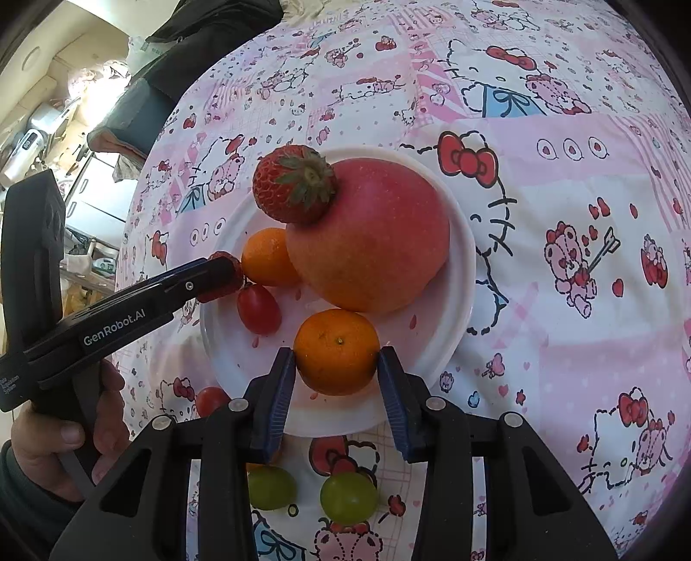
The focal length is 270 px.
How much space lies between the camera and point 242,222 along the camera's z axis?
0.215m

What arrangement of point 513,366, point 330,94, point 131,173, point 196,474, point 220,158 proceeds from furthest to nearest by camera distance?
point 131,173
point 220,158
point 330,94
point 196,474
point 513,366

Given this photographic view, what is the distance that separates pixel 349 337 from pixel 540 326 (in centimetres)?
9.7

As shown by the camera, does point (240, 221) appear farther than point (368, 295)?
Yes

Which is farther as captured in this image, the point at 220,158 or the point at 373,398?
the point at 220,158

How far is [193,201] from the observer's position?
26.0 centimetres

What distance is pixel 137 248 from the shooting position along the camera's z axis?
30.6 cm

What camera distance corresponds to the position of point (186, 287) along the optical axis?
133mm

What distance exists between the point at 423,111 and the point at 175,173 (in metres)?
0.327

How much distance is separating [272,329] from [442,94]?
0.725 feet

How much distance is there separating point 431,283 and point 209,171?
11.50 inches

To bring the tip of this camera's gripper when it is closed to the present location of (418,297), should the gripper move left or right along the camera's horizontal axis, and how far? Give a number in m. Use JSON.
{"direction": "right", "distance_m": 0.047}

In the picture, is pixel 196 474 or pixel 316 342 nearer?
pixel 316 342

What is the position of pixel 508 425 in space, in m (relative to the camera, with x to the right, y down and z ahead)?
(0.053, 0.042, 0.061)

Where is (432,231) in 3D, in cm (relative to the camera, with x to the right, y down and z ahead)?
(4.4, -2.5, 11.2)

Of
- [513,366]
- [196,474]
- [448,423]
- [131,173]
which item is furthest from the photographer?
[131,173]

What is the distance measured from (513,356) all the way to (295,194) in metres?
0.122

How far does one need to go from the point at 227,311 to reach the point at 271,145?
0.171 m

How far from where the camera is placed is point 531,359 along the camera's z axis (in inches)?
3.91

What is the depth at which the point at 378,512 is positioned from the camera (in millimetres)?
111

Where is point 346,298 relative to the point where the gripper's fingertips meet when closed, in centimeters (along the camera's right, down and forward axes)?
(0.4, -3.1, -0.6)

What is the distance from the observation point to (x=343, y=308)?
0.133 m

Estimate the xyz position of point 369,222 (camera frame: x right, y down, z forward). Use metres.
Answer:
(0.013, -0.025, 0.101)

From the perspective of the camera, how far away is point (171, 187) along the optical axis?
295 millimetres

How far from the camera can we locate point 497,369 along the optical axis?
106 mm

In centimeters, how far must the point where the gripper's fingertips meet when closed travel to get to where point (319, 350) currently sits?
2.4

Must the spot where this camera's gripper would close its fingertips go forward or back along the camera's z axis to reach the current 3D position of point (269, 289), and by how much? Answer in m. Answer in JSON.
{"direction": "forward", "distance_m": 0.073}
